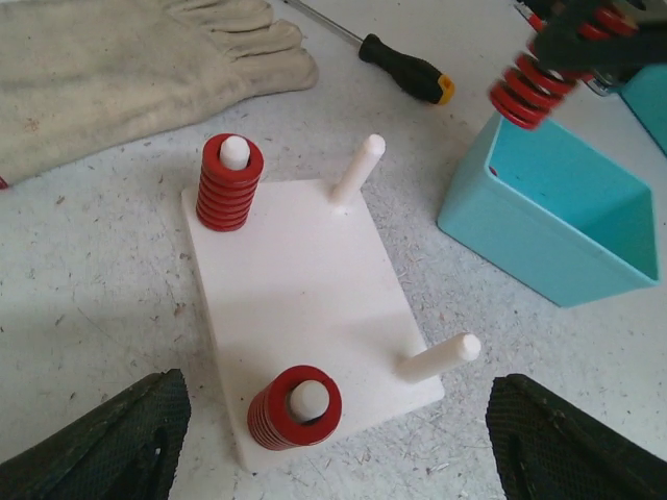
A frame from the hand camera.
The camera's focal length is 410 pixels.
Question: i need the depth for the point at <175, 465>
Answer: 89 mm.

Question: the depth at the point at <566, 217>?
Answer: 374 mm.

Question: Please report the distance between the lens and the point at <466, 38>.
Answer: 493 mm.

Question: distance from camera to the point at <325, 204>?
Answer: 274 mm.

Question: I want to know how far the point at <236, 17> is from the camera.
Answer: 323 mm.

